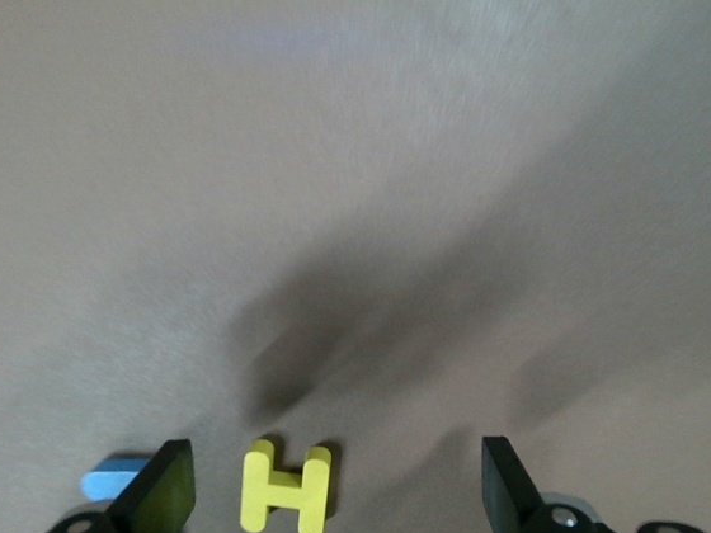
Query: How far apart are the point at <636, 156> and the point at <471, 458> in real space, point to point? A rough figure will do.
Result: It's about 4 inches.
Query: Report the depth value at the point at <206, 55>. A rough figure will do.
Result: Roughly 6 inches from the viewpoint.
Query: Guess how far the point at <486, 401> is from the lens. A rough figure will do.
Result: Somewhere near 7 inches.
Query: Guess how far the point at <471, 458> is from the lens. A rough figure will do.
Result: About 7 inches.
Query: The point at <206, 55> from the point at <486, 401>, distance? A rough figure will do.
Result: Somewhere around 6 inches.
